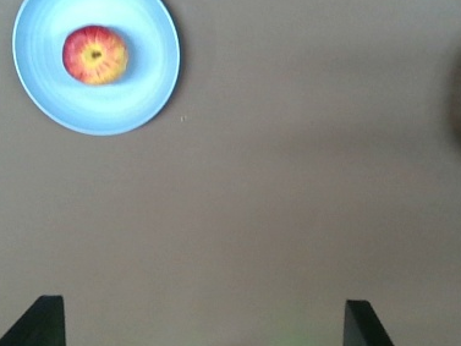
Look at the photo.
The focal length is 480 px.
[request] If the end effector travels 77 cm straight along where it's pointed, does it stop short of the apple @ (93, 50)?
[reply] No
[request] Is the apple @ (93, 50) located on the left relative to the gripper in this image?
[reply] Yes
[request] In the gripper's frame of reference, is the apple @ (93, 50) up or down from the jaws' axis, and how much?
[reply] Up by 13.8 cm
